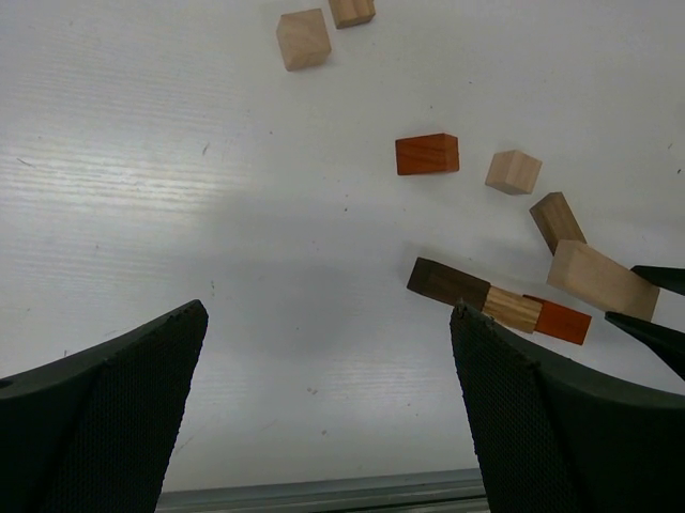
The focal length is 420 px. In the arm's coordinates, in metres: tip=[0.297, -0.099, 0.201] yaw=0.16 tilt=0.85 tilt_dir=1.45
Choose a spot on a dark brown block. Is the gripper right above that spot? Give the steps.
Dark brown block: at (434, 280)
Where the gripper would land: (262, 263)
Error right in the picture ≈ 0.133 m
Error up in the picture ≈ -0.014 m
Picture right, in the arm's axes = (cos(yaw), sin(yaw)) = (cos(0.16), sin(0.16)) = (0.987, 0.159)
Picture up, in the arm's axes = (-sin(yaw), cos(yaw)) = (-0.159, 0.987)
Move = error right × picture right + error up × picture up = 0.133 × (0.987, 0.159) + (-0.014) × (-0.159, 0.987) = (0.133, 0.007) m
New position = tip + move = (0.297, -0.099) + (0.133, 0.007) = (0.430, -0.092) m
Distance to move = √(0.133² + 0.007²) = 0.133 m
Lined up (within 0.02 m)? 0.133 ≥ 0.02, so no
